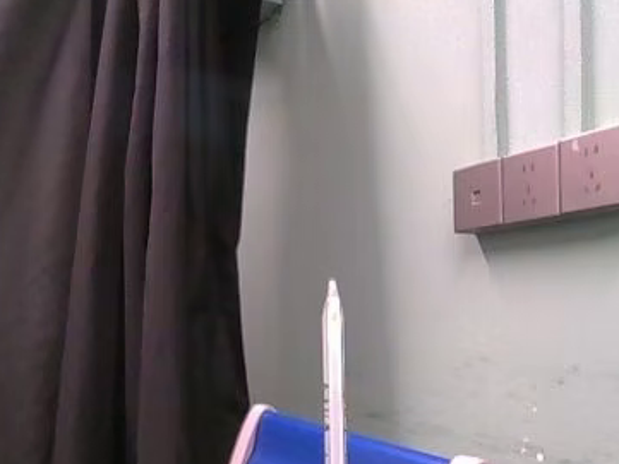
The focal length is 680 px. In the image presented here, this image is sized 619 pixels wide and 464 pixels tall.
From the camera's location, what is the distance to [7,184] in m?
1.26

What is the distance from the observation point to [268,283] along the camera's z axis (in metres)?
1.46

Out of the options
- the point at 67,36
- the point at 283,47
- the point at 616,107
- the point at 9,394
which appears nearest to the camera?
the point at 616,107

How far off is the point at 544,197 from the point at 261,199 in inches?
31.86

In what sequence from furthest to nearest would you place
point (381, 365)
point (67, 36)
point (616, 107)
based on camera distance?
point (67, 36)
point (381, 365)
point (616, 107)

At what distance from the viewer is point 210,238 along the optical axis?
3.871 feet

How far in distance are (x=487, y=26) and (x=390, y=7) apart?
0.26m

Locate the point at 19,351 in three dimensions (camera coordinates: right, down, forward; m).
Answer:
(-0.532, 0.220, 1.209)

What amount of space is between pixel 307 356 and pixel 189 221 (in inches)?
14.55

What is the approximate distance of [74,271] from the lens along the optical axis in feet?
3.83

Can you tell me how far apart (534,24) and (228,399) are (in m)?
0.75

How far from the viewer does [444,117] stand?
102.6 cm

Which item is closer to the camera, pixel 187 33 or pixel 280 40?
pixel 187 33

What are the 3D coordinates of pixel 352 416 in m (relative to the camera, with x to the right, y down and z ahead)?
(0.075, 0.326, 1.163)

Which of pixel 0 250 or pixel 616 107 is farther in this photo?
pixel 0 250

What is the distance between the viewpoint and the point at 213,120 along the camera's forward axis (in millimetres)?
1224

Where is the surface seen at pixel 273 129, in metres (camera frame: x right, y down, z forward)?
(-0.079, -0.219, 1.495)

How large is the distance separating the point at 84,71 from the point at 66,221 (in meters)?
0.29

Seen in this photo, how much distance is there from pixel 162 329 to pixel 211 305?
0.14 meters

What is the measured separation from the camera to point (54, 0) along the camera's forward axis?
1.34 m

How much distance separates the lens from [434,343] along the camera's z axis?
3.274ft

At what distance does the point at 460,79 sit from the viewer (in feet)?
3.29
